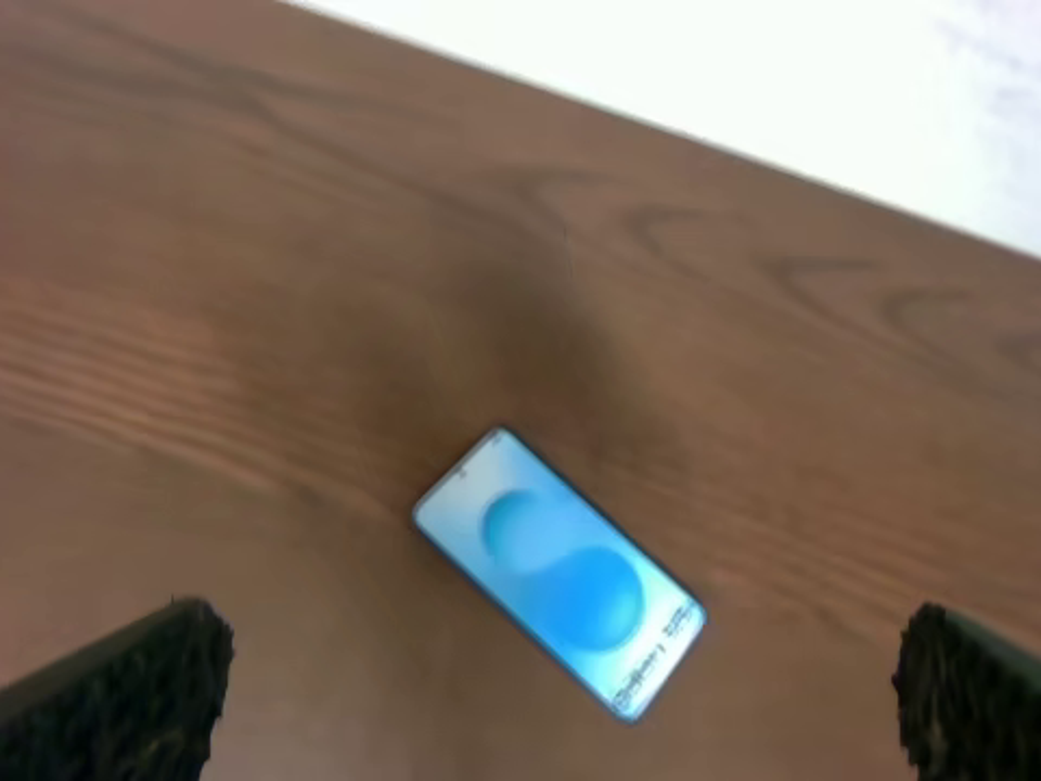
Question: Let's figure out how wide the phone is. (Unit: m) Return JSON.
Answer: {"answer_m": 0.074}

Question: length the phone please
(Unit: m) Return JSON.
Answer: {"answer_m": 0.158}

